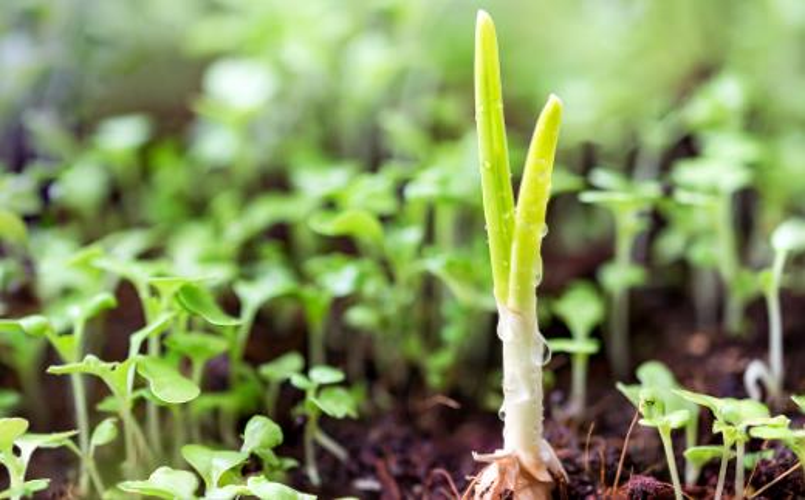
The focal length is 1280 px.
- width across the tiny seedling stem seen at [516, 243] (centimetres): 0.7
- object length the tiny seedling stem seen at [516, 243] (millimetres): 61
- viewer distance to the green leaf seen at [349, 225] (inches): 8.2
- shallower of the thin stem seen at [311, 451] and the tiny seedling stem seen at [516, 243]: tiny seedling stem
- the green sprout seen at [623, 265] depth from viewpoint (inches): 9.0
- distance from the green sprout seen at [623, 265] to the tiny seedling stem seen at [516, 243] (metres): 0.062
